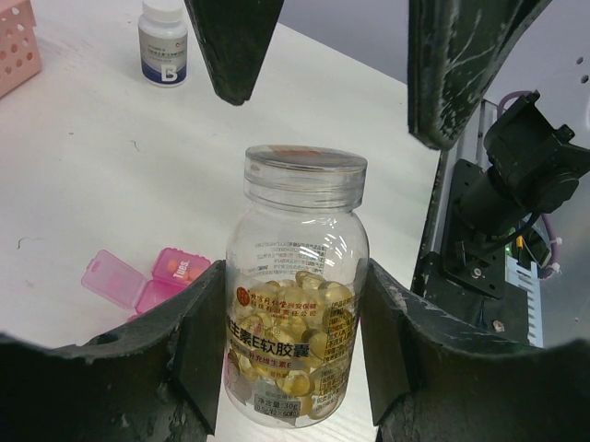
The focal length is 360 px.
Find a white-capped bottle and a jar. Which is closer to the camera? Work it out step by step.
White-capped bottle: at (162, 27), depth: about 36.7 cm
Jar: at (298, 248), depth: about 10.8 cm
Comparison: 10.8 < 36.7
Closer to the camera: jar
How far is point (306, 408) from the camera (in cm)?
12.0
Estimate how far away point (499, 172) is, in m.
0.343
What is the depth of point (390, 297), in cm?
10.0
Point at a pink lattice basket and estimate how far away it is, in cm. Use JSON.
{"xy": [19, 51], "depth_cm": 34.3}
